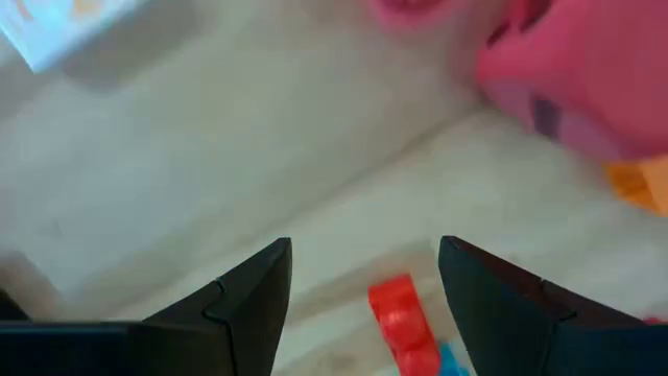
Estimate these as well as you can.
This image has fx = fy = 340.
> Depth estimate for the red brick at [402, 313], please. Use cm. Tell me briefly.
Maybe 20.6 cm.
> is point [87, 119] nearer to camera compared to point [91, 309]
yes
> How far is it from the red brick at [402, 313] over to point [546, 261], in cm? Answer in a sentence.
The distance is about 11.0 cm.
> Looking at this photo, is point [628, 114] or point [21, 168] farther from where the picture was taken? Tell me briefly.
Farther: point [21, 168]
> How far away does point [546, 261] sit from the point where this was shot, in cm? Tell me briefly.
Around 23.1 cm.
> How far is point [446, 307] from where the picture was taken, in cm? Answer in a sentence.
Its depth is about 24.3 cm.
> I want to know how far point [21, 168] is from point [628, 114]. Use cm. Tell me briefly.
Roughly 32.8 cm.
